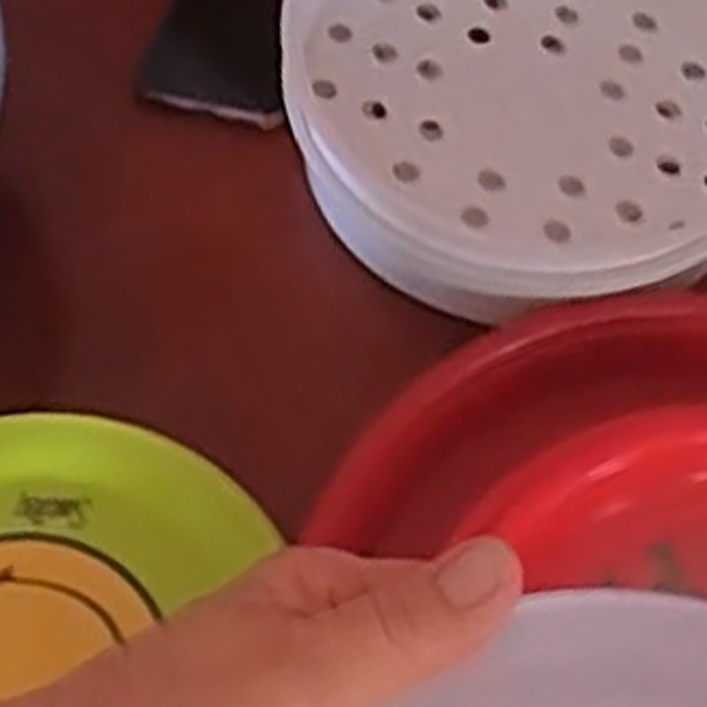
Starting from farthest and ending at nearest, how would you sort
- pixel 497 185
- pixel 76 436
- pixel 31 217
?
pixel 31 217, pixel 497 185, pixel 76 436

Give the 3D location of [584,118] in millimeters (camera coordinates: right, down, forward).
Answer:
(104, -106, 643)

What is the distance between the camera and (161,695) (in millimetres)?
279

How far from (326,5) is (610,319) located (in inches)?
7.78

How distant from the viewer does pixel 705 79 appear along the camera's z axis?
67.6 cm

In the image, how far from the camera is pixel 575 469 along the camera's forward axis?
1.746 ft

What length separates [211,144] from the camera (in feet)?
2.151

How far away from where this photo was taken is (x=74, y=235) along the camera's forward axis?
0.668 m

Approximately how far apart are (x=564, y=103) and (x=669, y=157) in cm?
5.2

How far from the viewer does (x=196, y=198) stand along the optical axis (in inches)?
25.89

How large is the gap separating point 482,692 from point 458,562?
0.028 metres

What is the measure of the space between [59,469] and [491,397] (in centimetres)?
17.2

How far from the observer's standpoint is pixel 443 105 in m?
0.644

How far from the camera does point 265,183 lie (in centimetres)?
64.9

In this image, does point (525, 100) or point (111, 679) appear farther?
point (525, 100)

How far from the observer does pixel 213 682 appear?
278 millimetres

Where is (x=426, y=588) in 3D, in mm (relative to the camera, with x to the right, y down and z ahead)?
(14, 48, 292)

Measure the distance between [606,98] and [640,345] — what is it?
14.0cm

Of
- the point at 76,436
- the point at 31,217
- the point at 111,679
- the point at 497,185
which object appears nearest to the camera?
the point at 111,679

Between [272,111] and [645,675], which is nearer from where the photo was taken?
[645,675]

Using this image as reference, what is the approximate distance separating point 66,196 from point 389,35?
17.3cm

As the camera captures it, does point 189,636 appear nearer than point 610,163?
Yes

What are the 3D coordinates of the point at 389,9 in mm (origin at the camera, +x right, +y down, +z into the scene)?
(17, -162, 659)
